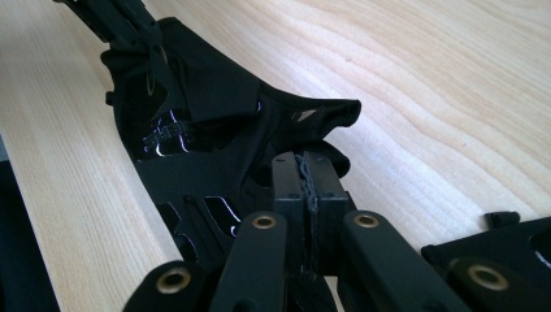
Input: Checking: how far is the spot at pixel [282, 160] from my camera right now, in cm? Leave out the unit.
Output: 10.1
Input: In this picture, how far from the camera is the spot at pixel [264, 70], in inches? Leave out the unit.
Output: 8.0
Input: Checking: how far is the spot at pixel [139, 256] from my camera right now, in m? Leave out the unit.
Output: 0.163
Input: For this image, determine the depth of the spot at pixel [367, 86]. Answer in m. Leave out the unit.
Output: 0.187
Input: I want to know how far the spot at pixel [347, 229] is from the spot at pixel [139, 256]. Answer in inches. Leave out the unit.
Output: 5.5
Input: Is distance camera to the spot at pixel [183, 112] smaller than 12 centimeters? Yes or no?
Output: no
